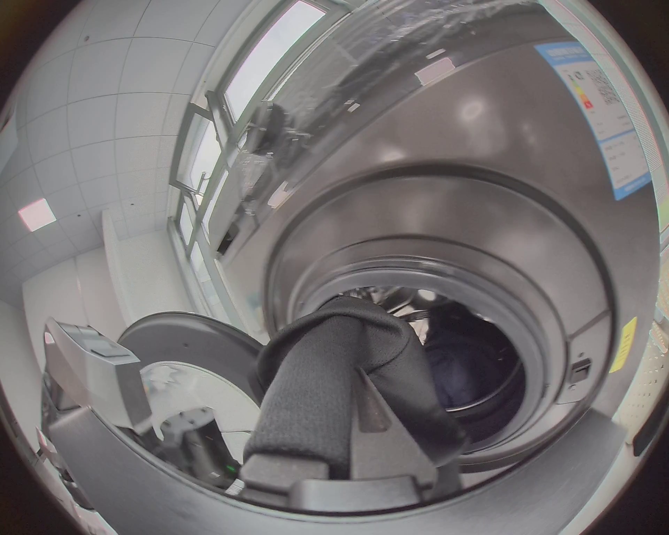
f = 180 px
distance from camera to point (338, 136)? Tell me briefly.
Estimated at 4.9 inches.
point (241, 269) vs point (401, 122), which is further away
Answer in a sentence.
Point (241, 269) is deeper.
What's the z-distance of point (415, 190) from the camera? Tell me briefly.
Somewhere near 4.5 inches.
Camera distance of point (462, 267)? Answer in a sentence.
It's roughly 4.5 inches from the lens.
is the camera less than 20 inches away from point (187, 381)
Return a boolean.
true
what's the real distance point (362, 139) to point (401, 122)
Tell me briefly.
Around 1.2 inches.
More than 9 inches between the camera and point (362, 139)? Return a boolean.
false
How far is it from point (338, 136) over to point (241, 269)? Tell me briefly.
About 10.3 inches.
